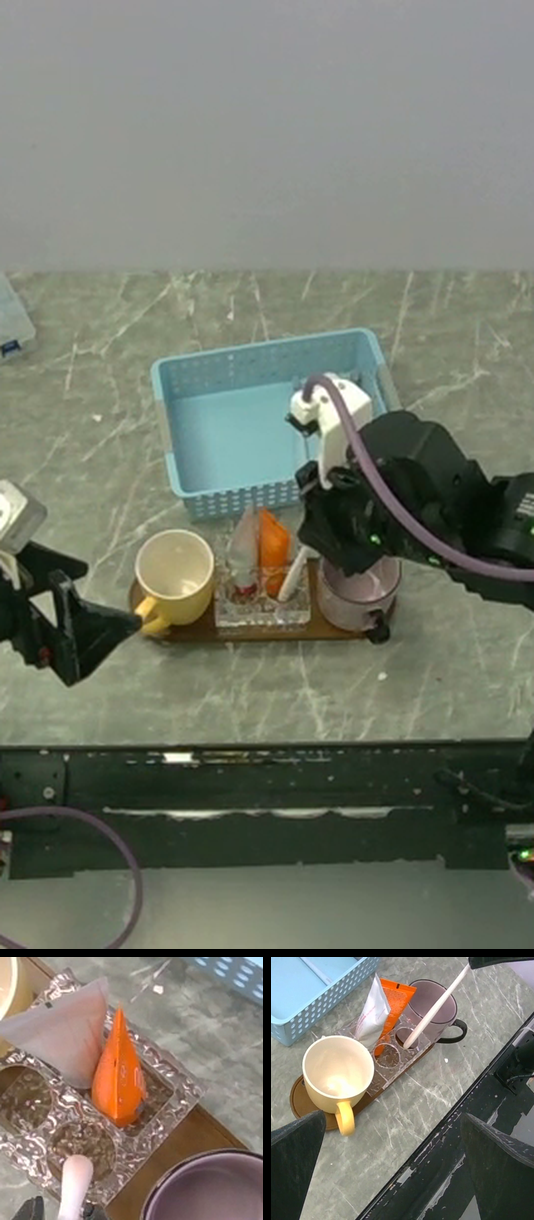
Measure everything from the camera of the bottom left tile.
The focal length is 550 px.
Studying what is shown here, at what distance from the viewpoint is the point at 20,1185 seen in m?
0.388

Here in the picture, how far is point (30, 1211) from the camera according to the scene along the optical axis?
12.8cm

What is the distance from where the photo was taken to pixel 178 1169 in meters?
0.276

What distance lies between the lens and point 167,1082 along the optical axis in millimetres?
288

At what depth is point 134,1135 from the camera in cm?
28.7

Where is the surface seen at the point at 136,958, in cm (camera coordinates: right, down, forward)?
(0.2, -9.3, 40.9)

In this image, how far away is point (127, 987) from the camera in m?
0.406

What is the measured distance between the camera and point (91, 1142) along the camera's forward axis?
0.288 metres

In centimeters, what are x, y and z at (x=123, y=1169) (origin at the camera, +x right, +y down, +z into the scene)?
(-0.4, 4.2, 28.4)

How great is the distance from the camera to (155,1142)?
0.935ft

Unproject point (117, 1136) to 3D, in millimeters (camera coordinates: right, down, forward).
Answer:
(-8, 26, 287)

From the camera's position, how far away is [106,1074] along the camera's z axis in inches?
9.43

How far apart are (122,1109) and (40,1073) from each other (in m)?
0.071
